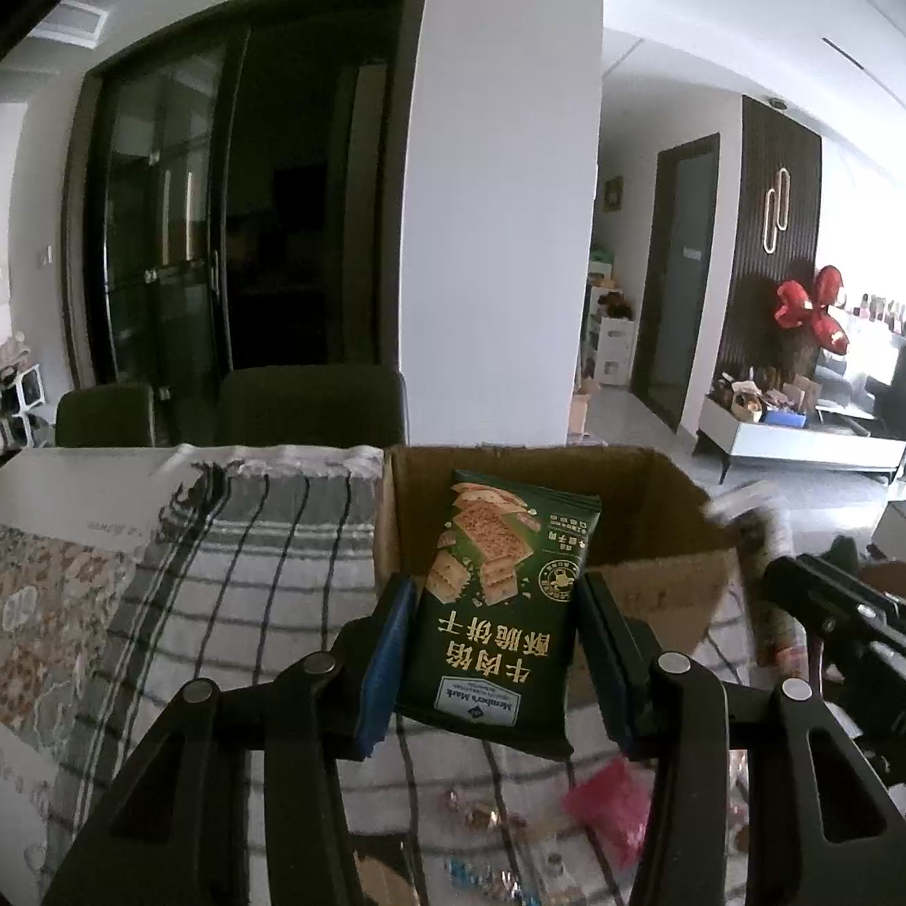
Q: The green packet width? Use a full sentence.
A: To grasp the green packet, the gripper must open about 1.6 inches.
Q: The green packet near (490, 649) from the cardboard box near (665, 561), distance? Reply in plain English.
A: Straight-line distance, the green packet near (490, 649) to the cardboard box near (665, 561): 6.2 inches.
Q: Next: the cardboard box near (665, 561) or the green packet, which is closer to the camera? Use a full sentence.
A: Of the cardboard box near (665, 561) and the green packet, the one in front from the camera's view is the green packet.
